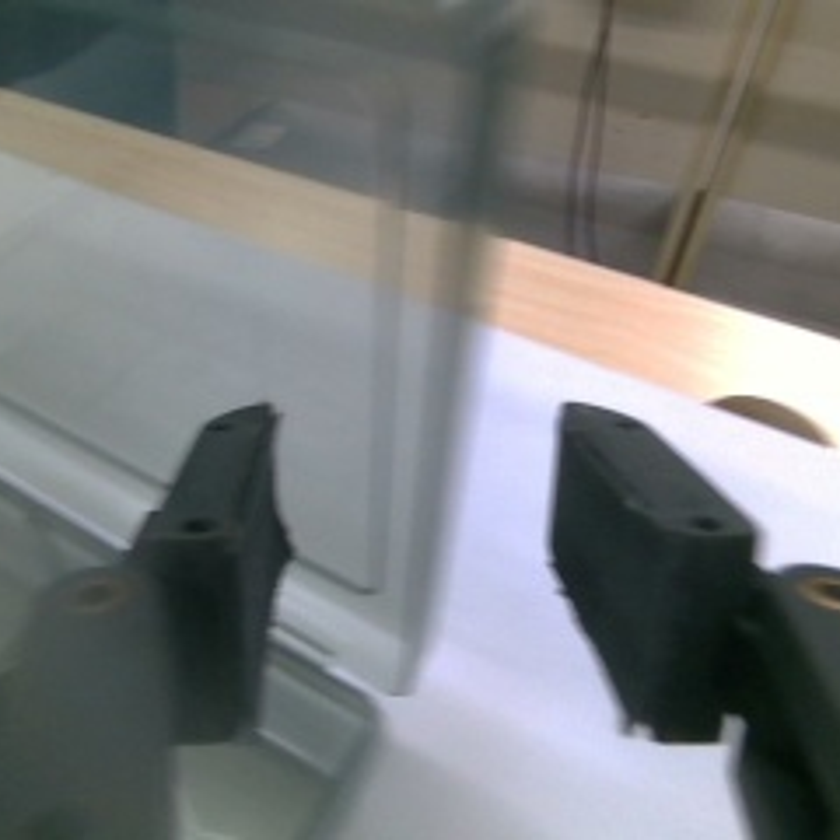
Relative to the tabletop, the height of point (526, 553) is 0 centimetres.
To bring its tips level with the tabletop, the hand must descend 10 centimetres.
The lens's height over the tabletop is 19 centimetres.
